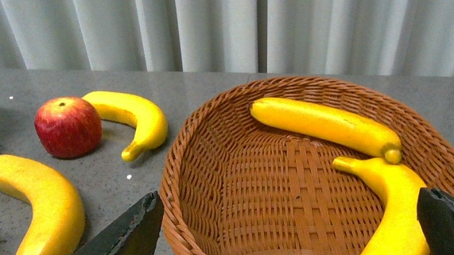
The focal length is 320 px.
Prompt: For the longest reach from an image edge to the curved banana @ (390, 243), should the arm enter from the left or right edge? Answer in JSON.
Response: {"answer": "left"}

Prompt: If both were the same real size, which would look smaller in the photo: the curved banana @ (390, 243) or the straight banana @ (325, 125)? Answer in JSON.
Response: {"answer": "the straight banana"}

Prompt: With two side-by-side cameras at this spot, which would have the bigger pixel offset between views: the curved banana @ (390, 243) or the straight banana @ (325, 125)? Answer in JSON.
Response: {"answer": "the curved banana"}

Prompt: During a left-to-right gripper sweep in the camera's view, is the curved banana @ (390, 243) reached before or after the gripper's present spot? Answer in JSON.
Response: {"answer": "after"}

